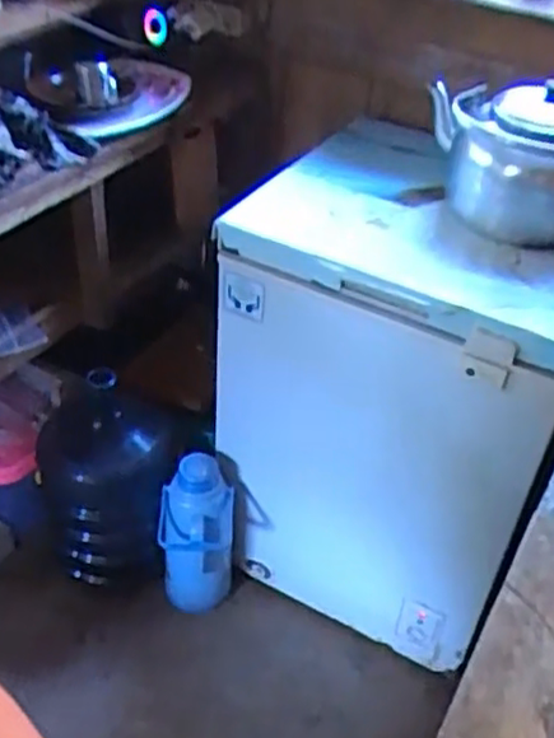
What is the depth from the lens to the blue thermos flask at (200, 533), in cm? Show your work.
Opposite edges: (198, 452), (193, 613)
True size parallel to the image plane ≈ 32.0 cm
Size in pixels = √((198 − 193)² + (613 − 452)²) = 161 px
Focal length ≈ 800 px
Depth = focal length × true size ÷ size in pixels = 800 × 32.0 ÷ 161 = 159.0 cm
